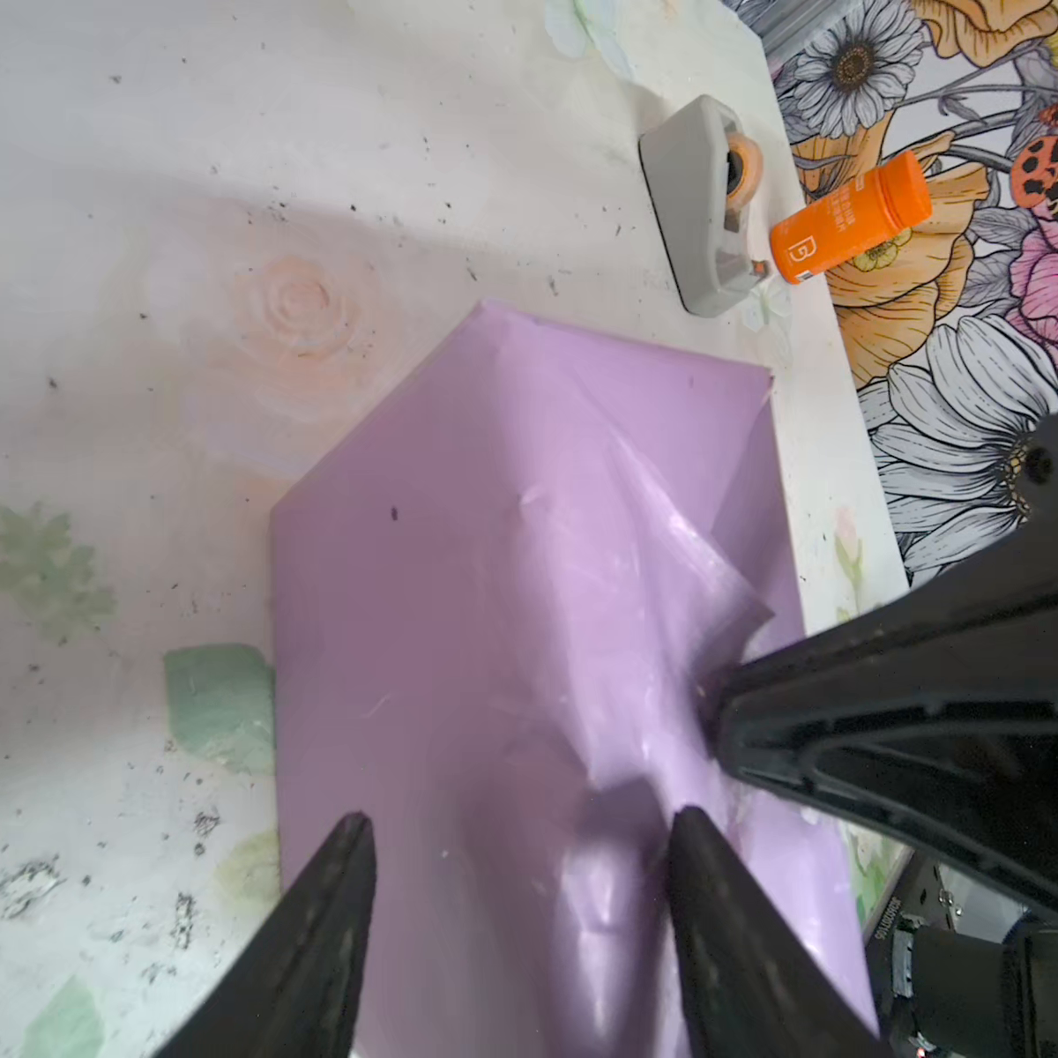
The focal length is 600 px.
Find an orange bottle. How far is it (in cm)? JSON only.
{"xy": [882, 204], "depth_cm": 45.9}
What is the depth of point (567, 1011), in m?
0.08
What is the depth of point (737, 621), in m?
0.11
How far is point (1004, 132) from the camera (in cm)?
55.1
